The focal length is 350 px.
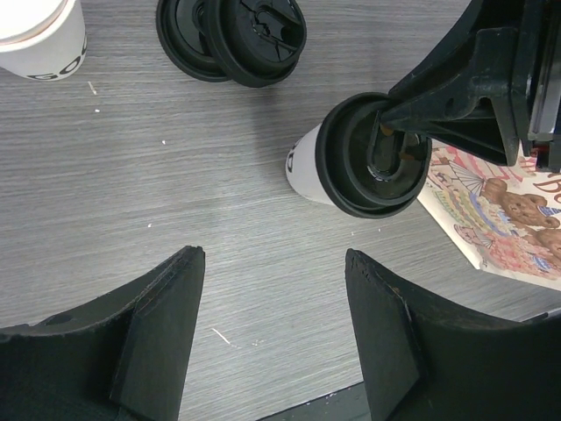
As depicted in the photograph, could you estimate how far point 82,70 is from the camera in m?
0.27

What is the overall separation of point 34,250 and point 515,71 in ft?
1.06

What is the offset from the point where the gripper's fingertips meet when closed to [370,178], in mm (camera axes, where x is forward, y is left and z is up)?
(80, -63, 41)

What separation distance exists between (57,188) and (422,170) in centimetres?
27.9

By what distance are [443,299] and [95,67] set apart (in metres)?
0.30

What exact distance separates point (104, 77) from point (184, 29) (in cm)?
7.5

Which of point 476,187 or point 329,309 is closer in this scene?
point 476,187

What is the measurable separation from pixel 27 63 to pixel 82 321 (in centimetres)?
20.4

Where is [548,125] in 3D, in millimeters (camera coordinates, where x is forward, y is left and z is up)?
(106, -83, 27)

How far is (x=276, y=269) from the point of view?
0.34 meters

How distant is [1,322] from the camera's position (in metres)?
0.27

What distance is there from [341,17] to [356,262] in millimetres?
304

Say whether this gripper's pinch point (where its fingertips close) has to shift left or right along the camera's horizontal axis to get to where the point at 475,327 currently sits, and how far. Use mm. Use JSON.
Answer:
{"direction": "right", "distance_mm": 38}

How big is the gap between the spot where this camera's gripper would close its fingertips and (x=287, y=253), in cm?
19.9

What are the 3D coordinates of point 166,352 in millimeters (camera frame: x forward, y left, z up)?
(100, 34, -41)

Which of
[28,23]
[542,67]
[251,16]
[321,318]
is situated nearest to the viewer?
[542,67]

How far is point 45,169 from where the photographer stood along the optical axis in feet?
0.88

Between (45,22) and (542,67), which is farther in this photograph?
(45,22)

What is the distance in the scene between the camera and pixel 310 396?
0.37m

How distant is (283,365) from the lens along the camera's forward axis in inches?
14.06

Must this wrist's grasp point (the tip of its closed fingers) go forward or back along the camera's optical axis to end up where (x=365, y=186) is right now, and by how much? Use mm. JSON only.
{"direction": "forward", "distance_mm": 81}

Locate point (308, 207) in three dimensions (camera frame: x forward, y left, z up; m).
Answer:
(0.350, -0.027, 0.005)

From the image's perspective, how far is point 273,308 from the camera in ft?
1.14

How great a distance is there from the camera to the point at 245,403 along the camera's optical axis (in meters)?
0.35

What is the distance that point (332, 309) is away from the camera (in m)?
0.37

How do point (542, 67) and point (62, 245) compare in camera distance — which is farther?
point (62, 245)

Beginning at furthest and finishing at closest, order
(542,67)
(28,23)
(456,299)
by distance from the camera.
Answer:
1. (456,299)
2. (28,23)
3. (542,67)
